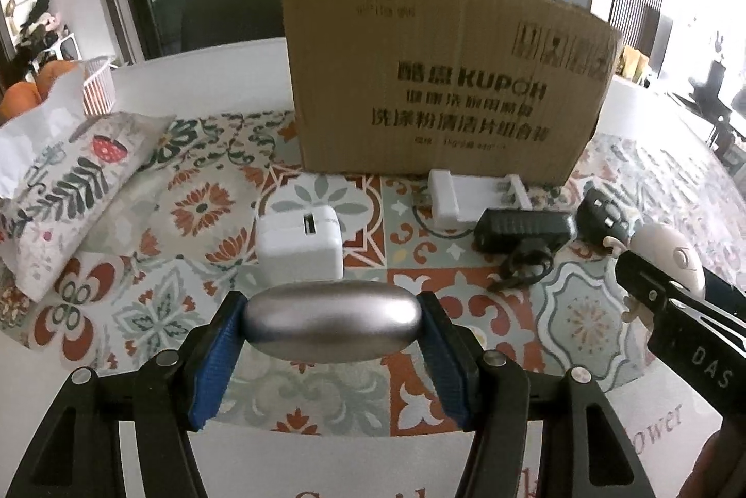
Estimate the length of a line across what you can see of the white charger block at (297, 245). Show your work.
Actual size ≈ 4.3 cm
Edges: (256, 249), (341, 241)
Apparent size = √((341 − 256)² + (249 − 241)²) = 85 px
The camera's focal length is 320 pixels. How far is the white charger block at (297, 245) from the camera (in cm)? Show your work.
Depth = focal length × actual size ÷ apparent size = 320 × 4.3 ÷ 85 = 16.2 cm
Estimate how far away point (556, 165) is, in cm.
20.5
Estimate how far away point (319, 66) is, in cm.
17.6
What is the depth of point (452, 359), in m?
0.072
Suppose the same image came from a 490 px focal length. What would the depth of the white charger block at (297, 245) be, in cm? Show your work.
Depth = focal length × actual size ÷ apparent size = 490 × 4.3 ÷ 85 = 24.8 cm
